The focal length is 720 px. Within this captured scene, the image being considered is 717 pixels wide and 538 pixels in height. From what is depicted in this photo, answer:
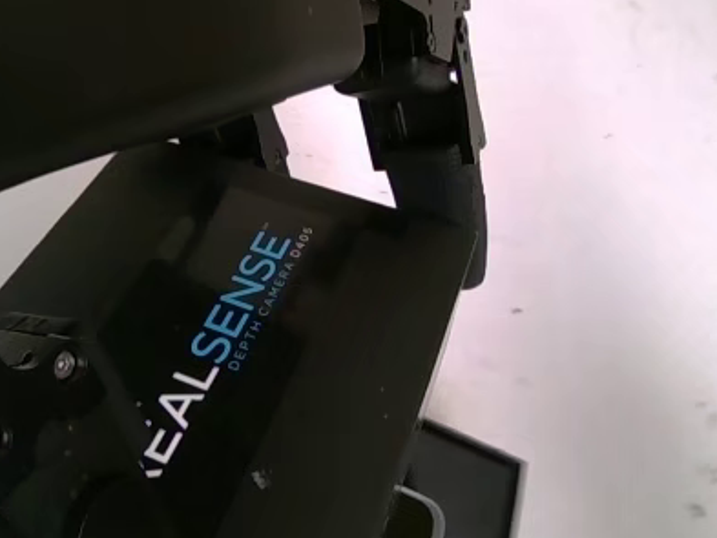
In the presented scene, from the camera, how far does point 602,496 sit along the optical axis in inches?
12.21

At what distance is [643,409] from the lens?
339 millimetres

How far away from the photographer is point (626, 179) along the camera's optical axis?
1.304 ft

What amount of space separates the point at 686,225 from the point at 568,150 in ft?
0.26

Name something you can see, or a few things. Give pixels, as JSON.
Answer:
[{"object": "lid", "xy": [267, 394]}]

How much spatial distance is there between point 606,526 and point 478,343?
0.288 ft

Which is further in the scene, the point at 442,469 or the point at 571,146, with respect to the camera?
the point at 571,146

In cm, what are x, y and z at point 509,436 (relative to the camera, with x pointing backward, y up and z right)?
(-30.3, -6.8, 6.1)

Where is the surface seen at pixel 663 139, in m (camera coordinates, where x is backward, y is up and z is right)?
(-0.422, 0.075, 0.175)

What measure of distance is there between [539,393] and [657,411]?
0.211 feet

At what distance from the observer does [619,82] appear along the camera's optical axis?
1.406ft

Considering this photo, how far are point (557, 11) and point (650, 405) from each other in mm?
238

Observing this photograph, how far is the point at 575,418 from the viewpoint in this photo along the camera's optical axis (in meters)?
0.32

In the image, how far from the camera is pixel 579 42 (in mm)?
431

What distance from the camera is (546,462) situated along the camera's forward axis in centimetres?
30.5

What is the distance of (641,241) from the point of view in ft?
1.26
